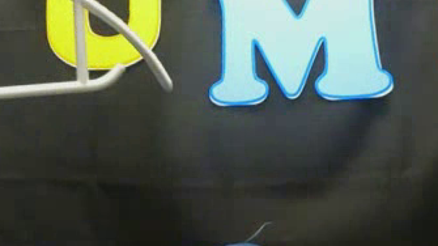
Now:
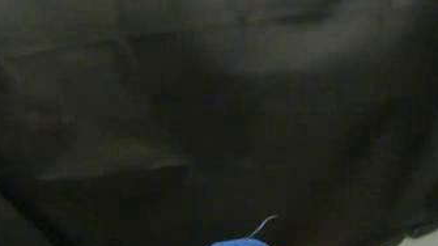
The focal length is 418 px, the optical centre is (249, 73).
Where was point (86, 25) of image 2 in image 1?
[54, 162]
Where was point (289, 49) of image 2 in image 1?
[279, 215]
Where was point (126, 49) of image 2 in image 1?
[94, 195]
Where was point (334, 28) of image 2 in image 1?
[334, 194]
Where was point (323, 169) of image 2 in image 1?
out of view
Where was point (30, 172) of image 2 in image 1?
out of view
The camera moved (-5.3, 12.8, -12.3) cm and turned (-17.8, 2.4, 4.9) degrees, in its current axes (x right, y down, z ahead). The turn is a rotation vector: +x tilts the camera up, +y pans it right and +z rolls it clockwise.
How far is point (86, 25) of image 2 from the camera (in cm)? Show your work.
In image 1: (54, 162)
Lens distortion: too large to triangulate
Depth ≈ 95.2 cm
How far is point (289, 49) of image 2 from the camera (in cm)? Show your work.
In image 1: (279, 215)
Lens distortion: too large to triangulate
Depth ≈ 99.6 cm
